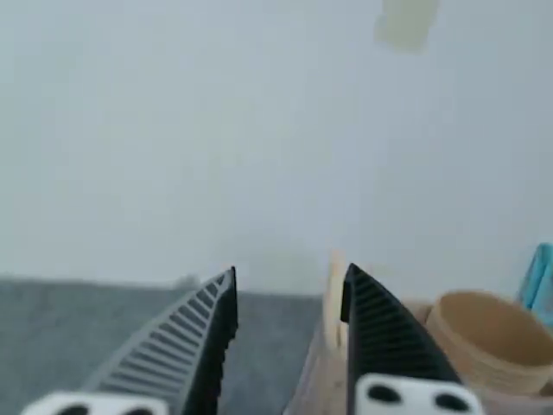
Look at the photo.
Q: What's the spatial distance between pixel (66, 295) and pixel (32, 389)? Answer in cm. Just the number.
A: 10.9
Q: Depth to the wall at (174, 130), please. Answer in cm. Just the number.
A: 41.0
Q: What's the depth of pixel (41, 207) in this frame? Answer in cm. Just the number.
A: 44.4
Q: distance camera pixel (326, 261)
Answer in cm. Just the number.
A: 52.5
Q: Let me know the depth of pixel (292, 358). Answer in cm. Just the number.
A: 39.1
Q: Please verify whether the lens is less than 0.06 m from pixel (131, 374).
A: No
